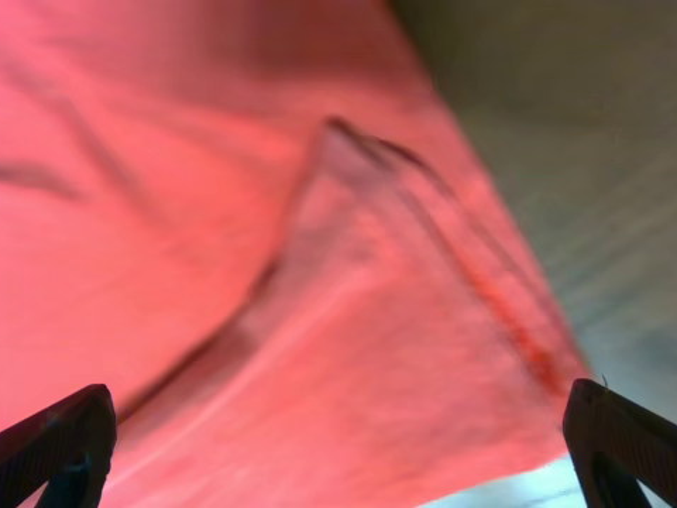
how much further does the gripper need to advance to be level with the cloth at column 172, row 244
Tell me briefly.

About 11.5 centimetres, forward only.

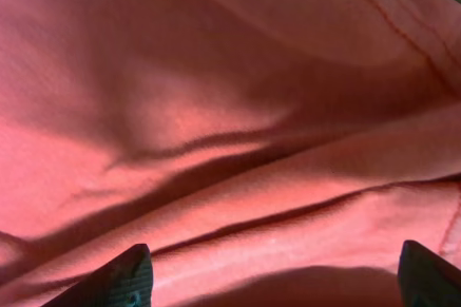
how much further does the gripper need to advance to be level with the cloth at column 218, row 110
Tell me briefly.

About 3.0 centimetres, forward only.

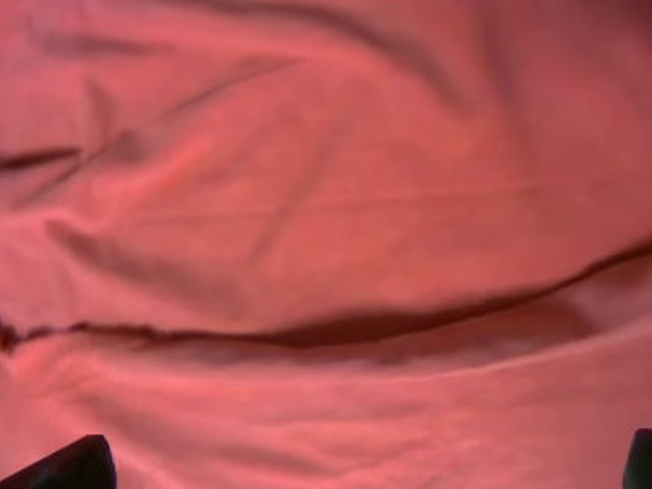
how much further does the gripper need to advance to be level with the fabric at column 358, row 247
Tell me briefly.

About 15.4 centimetres, forward only.

